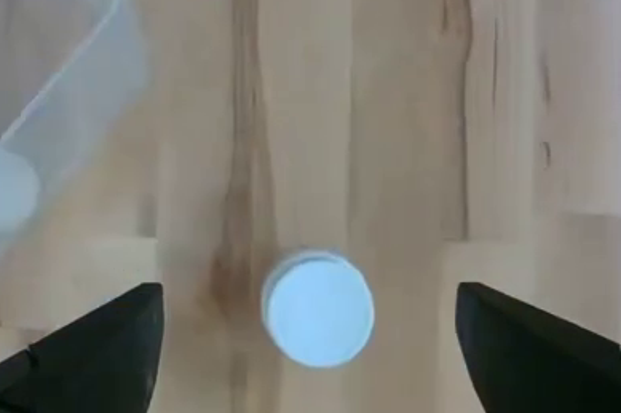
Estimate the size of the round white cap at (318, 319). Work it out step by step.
True size: about 3.8 cm
Edge pixels: (318, 252), (318, 367)
Size in pixels = 367 - 252 = 115 px
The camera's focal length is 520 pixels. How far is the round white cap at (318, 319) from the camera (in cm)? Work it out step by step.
Depth = focal length * true size / size in pixels = 520 * 3.8 / 115 = 17.2 cm
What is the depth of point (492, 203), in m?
0.243
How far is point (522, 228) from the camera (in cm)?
24.3
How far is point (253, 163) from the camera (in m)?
0.242
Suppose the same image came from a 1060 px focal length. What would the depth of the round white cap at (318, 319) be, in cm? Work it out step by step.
Depth = focal length * true size / size in pixels = 1060 * 3.8 / 115 = 35.0 cm
